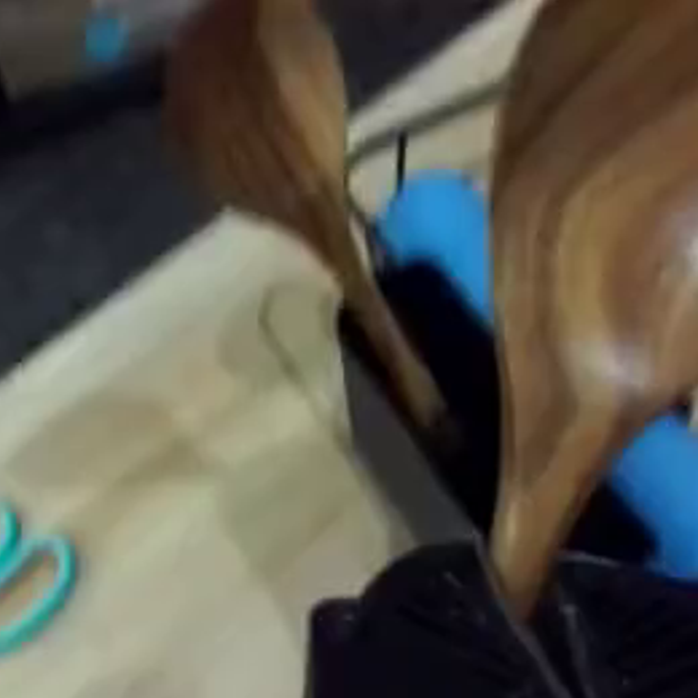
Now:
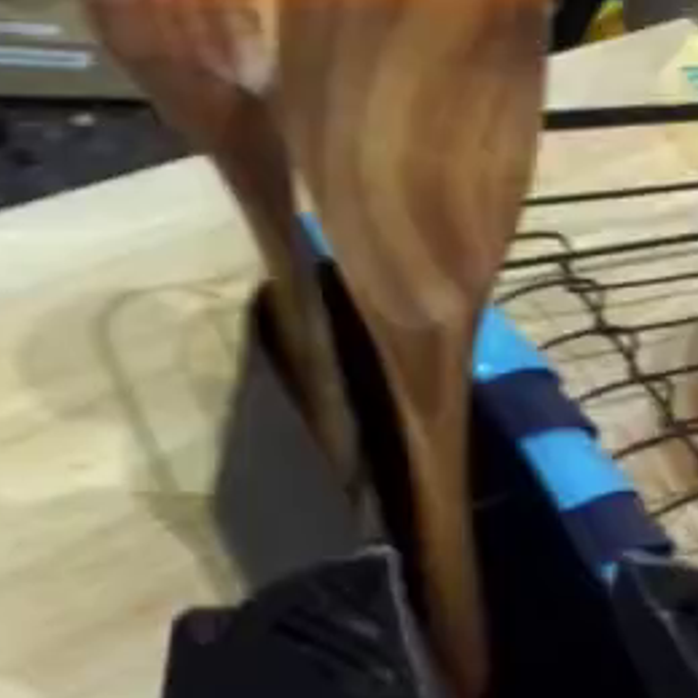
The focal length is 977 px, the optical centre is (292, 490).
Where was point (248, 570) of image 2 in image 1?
[385, 482]
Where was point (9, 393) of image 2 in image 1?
[215, 381]
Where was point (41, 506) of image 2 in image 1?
[248, 461]
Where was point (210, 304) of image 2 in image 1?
hidden
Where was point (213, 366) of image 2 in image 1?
hidden
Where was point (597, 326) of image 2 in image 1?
hidden
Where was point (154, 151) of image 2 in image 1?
hidden
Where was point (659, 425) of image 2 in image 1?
out of view
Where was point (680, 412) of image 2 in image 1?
out of view
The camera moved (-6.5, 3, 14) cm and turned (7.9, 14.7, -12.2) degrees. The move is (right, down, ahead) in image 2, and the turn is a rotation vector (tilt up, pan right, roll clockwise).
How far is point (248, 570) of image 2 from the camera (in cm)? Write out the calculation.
Match in image 1: (385, 482)
Lens distortion: small
Without the rotation = (385, 482) rotated by (-7.9, -14.7, 12.2) degrees = (119, 611)
Disparity in x = 119 - 248 = -129 px
Pixels from centre = 119 - 292 = -173 px
Depth = (focal length * move right - pixels from centre * move ahead) / disparity = (977 * (-6.5) - (-173) * 14) / (-129) = (-6350.5 - (-2422)) / (-129) = -3928.5 / (-129) = 30.5 cm
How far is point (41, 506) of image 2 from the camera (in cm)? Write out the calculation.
Match in image 1: (248, 461)
Lens distortion: small
Without the rotation = (248, 461) rotated by (-7.9, -14.7, 12.2) degrees = (-18, 561)
Disparity in x = -18 - 41 = -59 px
Pixels from centre = -18 - 292 = -310 px
Depth = (focal length * move right - pixels from centre * move ahead) / disparity = (977 * (-6.5) - (-310) * 14) / (-59) = (-6350.5 - (-4340)) / (-59) = -2010.5 / (-59) = 34.1 cm
